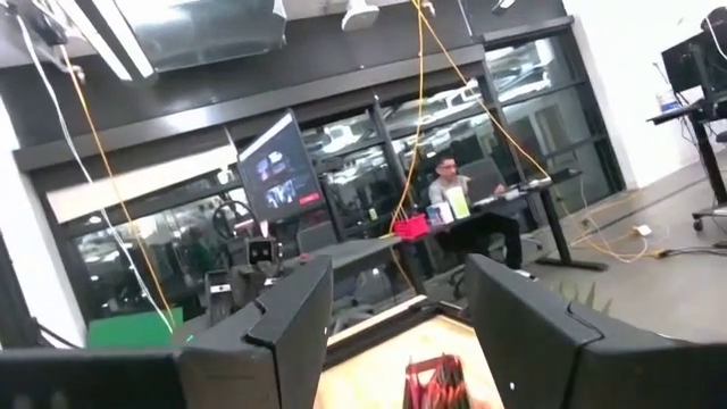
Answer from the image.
The distance between the lens and point 561,35 is 514 centimetres.
The distance separating point 184,128 and point 617,193 is roughly 546 centimetres.
The camera is separated from point 617,193 by 502 centimetres.
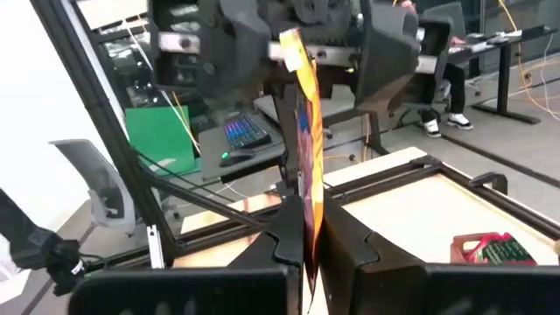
The distance between the lens and point 103,241 is 243 centimetres.
The distance separating point 129,97 and point 66,121 is roughly 79 centimetres.
The camera is separated from point 326,150 by 316 centimetres.
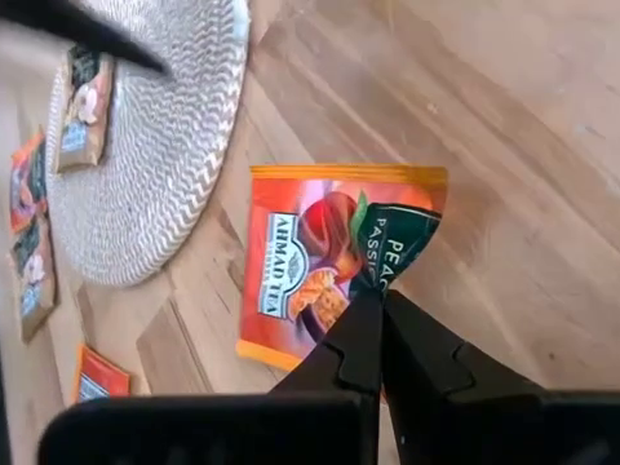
The distance between the lens and point 184,206 is 20 centimetres.
The distance separating point 184,206 and point 268,122 is roughly 6 centimetres.
The camera is separated from point 465,351 by 7 centimetres.
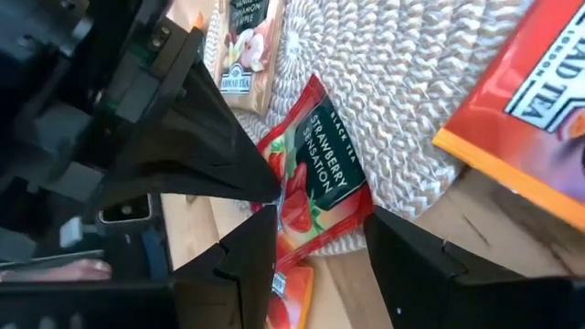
The distance between the lens and point 407,276 is 7 centimetres.
The distance separating point 26,154 and point 424,260 is roughly 13 centimetres.
The camera is separated from point 424,260 by 7 centimetres.
